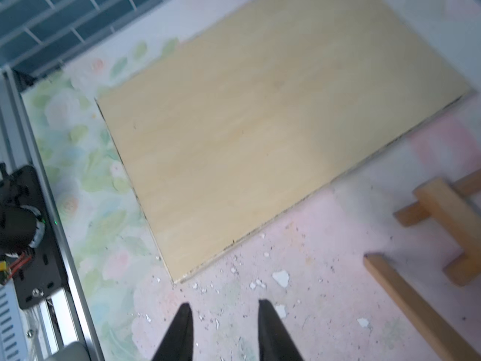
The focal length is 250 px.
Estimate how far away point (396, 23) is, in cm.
37.8
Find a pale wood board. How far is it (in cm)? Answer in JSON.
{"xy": [310, 78], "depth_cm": 37.5}
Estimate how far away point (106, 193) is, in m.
0.390
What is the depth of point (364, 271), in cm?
30.8
